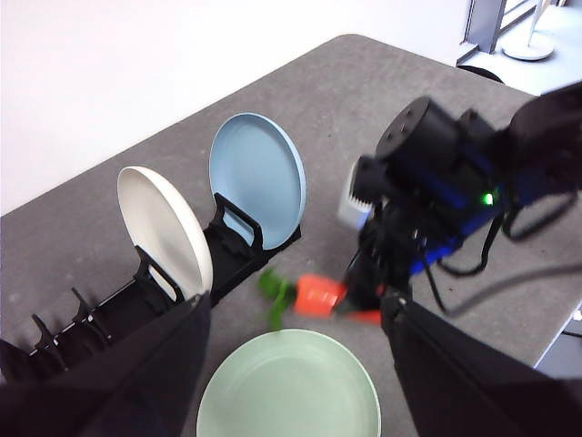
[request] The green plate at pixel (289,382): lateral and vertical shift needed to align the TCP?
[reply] 0.010 metres left; 0.287 metres down.
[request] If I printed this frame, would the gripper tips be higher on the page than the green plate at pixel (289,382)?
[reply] Yes.
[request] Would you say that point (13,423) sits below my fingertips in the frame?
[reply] Yes.
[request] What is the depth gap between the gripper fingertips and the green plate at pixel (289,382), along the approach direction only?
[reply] 0.282 metres.
